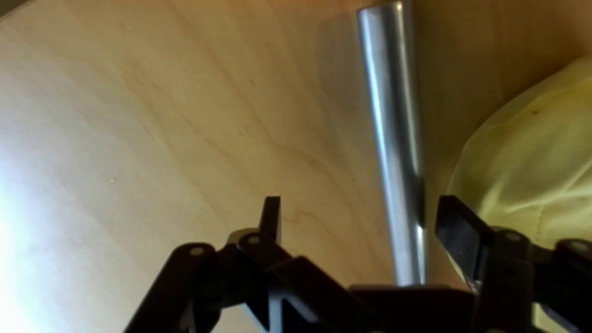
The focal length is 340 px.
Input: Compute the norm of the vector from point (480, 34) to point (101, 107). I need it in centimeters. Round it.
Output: That's roughly 18 centimeters.
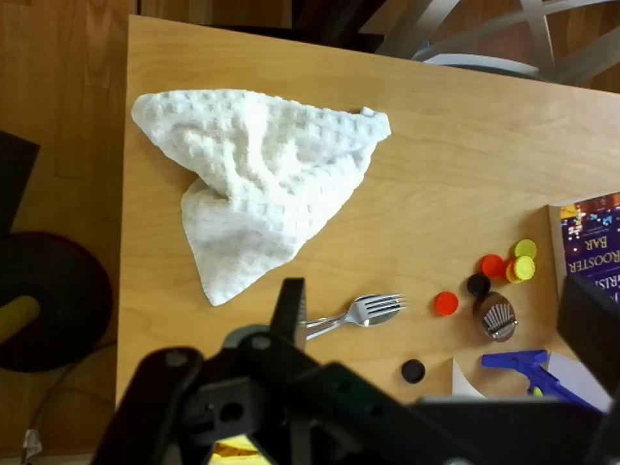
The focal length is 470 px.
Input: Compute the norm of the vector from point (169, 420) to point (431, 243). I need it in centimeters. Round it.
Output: That's roughly 54 centimeters.
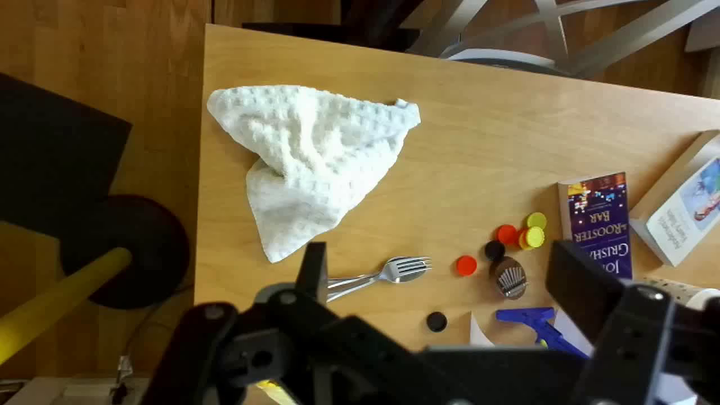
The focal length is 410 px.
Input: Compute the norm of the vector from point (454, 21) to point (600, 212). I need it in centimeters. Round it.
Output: That's roughly 38 centimeters.
